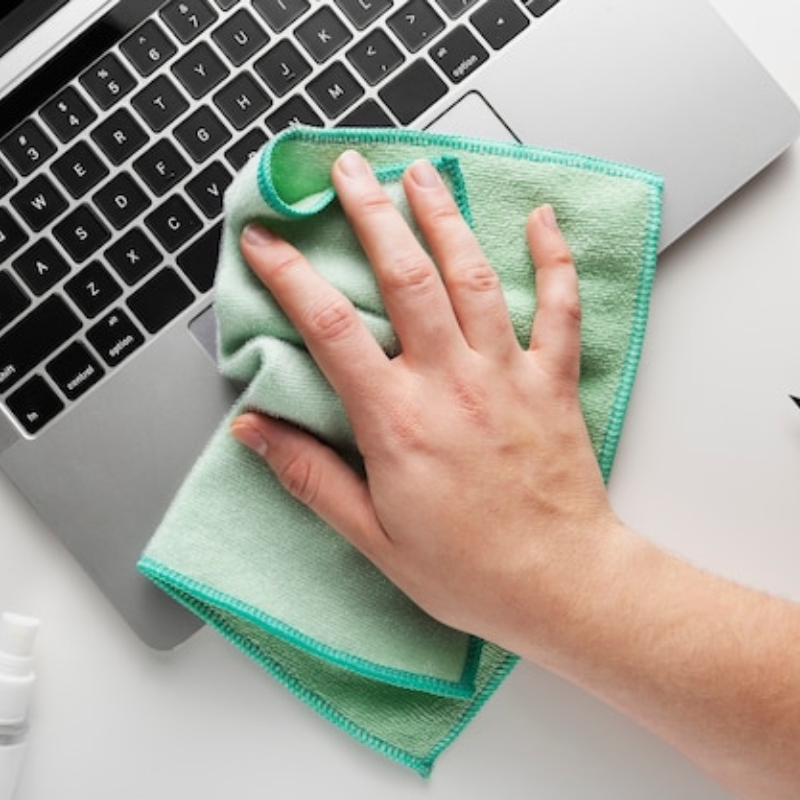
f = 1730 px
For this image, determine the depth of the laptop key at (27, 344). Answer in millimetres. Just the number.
642

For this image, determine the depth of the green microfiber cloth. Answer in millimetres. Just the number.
617

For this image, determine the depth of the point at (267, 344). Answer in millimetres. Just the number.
619

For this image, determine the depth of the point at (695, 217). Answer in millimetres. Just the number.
651

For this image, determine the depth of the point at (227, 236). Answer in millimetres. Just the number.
624

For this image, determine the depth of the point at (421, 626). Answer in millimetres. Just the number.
645

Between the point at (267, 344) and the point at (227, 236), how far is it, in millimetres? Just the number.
42

